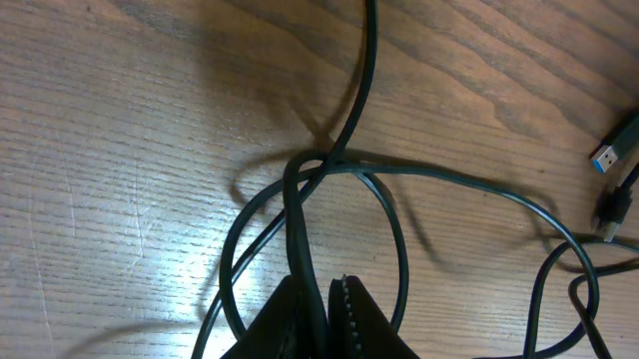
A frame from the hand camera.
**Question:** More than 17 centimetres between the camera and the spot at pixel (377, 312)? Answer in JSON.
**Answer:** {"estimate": false}

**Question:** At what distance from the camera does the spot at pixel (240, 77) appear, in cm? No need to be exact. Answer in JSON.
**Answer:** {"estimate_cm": 13}

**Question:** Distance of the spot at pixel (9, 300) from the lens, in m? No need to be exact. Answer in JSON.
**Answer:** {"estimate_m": 0.14}

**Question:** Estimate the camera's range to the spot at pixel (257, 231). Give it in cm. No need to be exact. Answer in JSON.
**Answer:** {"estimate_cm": 16}

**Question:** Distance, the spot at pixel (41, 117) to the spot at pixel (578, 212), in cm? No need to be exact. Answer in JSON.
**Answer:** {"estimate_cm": 29}

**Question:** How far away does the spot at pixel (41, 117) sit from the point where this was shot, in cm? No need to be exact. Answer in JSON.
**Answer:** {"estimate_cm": 12}

